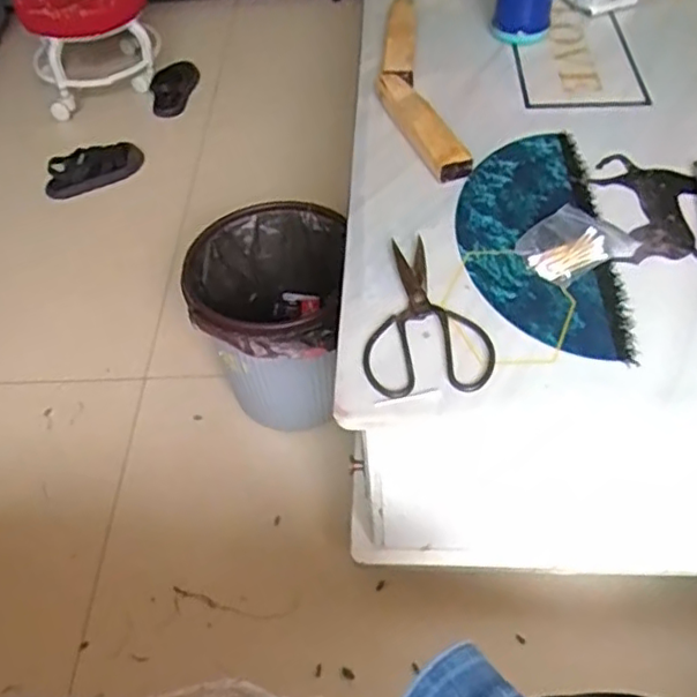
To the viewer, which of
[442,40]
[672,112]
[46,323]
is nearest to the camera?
[672,112]

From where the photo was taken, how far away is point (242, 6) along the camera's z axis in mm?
1983

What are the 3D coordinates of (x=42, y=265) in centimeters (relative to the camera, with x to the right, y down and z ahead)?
(-63.6, -17.1, 145.4)

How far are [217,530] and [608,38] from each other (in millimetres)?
901

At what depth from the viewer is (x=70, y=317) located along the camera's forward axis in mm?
1445

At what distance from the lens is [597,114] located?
894 mm

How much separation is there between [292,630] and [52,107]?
4.540 feet

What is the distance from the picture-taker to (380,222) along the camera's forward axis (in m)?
0.758

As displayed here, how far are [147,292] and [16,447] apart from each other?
47.3cm

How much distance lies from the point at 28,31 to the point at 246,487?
125.8cm

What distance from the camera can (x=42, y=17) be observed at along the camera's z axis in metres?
1.506

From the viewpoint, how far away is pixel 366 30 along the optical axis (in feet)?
3.563

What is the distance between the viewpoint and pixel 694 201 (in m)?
0.769

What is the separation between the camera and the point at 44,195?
1.483 m

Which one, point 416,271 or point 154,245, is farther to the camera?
point 154,245

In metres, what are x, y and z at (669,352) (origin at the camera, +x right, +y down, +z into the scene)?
(0.290, 0.004, 0.633)

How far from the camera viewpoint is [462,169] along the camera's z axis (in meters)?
0.810

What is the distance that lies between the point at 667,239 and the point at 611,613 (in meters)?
0.466

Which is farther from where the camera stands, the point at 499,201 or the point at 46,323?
the point at 46,323

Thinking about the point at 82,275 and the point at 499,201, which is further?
the point at 82,275

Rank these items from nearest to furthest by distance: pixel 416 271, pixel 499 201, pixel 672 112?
pixel 416 271 → pixel 499 201 → pixel 672 112

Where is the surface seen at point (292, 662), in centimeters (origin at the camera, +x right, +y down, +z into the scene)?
(-6.8, 38.3, 85.4)

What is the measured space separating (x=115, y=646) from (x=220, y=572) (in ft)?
0.504
